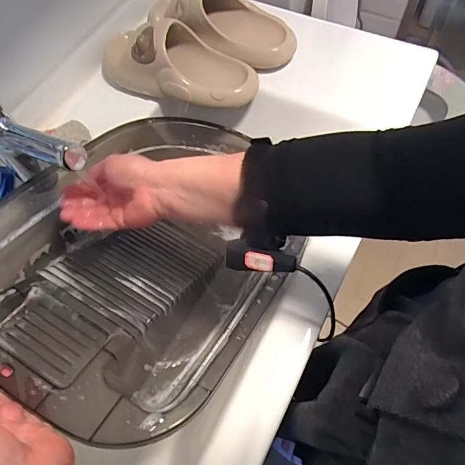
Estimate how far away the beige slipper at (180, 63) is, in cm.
59.7
